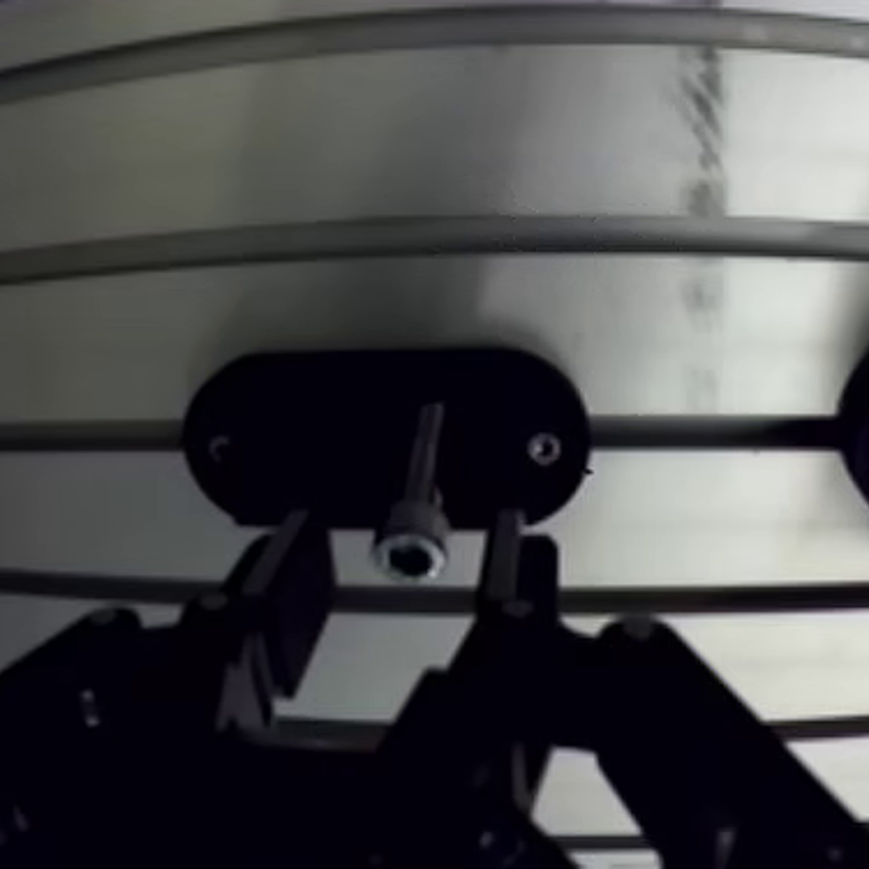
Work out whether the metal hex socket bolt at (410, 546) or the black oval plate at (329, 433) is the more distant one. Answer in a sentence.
The farther one is the black oval plate.
